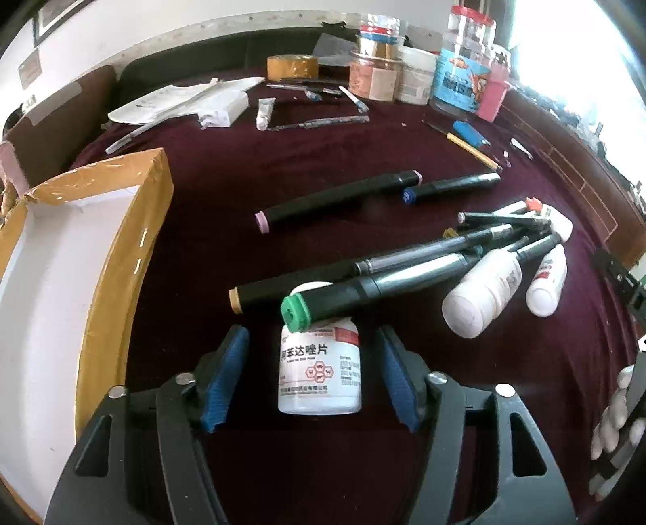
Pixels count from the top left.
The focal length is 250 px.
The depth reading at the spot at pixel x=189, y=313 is 0.129 meters.
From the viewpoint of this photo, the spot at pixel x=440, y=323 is 0.131 meters away.
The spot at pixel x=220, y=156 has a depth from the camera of 0.221 meters.
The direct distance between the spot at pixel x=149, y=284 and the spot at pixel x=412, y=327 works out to 0.164 meters.
